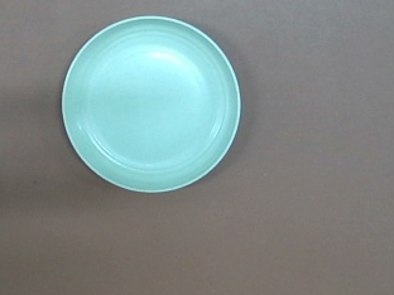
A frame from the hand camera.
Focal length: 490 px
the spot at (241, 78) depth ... 56cm
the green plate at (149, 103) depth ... 56cm
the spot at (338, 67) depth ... 57cm
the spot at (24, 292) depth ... 61cm
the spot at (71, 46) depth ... 54cm
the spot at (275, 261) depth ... 62cm
